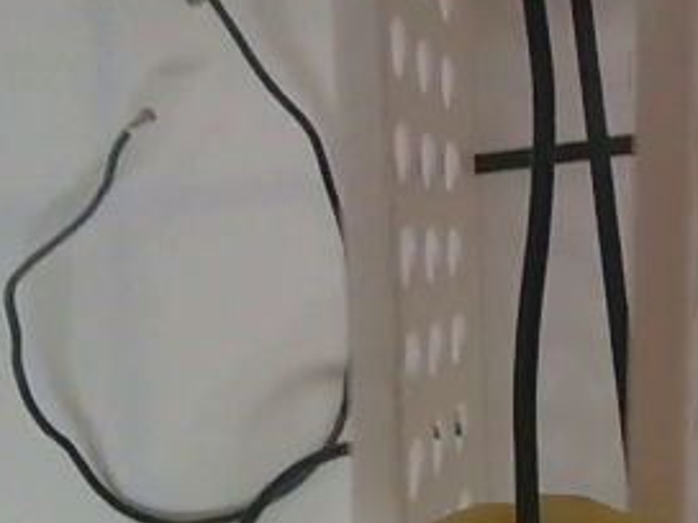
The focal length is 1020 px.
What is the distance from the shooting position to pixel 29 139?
22.2 centimetres

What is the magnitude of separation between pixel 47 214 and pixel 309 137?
6.0cm

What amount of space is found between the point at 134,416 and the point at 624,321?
100mm

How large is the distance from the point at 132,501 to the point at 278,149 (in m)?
0.077

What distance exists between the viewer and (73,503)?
0.220 meters

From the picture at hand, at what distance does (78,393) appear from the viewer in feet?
0.720

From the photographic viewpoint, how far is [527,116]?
0.599 ft

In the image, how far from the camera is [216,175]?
0.207m

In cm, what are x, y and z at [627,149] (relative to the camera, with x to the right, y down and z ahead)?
(5.0, -2.0, 17.8)

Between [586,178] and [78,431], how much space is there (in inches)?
4.56

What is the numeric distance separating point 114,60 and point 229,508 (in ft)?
0.306

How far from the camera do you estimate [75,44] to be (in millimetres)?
218

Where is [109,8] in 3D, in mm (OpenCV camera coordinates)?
(-49, -52, 215)

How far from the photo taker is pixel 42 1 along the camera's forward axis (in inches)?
8.67

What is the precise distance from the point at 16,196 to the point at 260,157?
2.20 inches

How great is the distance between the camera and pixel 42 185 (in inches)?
8.72

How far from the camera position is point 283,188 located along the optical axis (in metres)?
0.201

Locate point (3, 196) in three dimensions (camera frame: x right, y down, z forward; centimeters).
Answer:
(-7.1, -1.4, 22.5)
